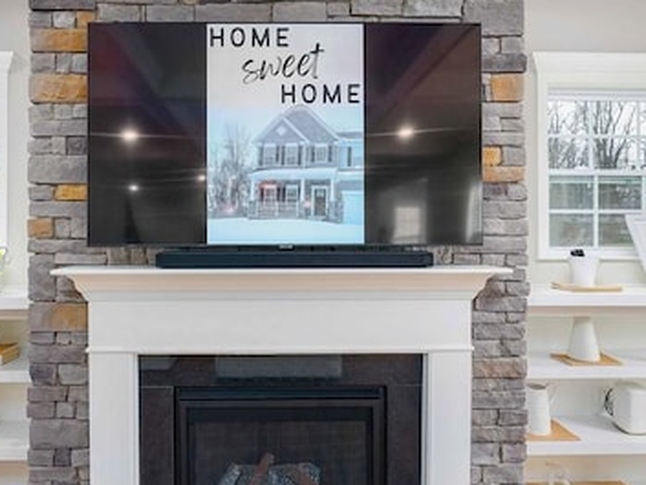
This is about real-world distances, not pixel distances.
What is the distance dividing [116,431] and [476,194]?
5.09ft

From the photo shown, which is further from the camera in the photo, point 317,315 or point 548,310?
point 548,310

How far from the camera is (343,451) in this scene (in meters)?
2.21

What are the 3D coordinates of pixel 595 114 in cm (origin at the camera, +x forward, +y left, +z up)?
(314, -138, 66)

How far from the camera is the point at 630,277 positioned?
3037 mm

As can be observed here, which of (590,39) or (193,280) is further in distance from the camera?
(590,39)

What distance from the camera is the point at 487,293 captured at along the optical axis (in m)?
2.25

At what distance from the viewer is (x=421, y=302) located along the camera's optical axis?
2.12 meters

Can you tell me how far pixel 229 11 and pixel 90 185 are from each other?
821mm

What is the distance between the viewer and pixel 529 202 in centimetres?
298

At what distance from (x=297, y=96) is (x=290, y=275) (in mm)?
649

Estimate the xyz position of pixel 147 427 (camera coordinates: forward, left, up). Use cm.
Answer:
(207, 64, -67)

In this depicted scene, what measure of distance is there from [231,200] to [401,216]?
62cm

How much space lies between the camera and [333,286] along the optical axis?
6.75 ft

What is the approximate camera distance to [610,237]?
3.11 m

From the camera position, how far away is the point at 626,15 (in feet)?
9.80

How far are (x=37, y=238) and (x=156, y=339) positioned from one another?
0.59m

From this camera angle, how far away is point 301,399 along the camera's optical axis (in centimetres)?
215

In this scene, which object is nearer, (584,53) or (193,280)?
(193,280)

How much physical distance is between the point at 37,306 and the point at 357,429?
4.17 ft

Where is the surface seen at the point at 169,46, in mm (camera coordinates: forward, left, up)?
(2052, 557, 705)
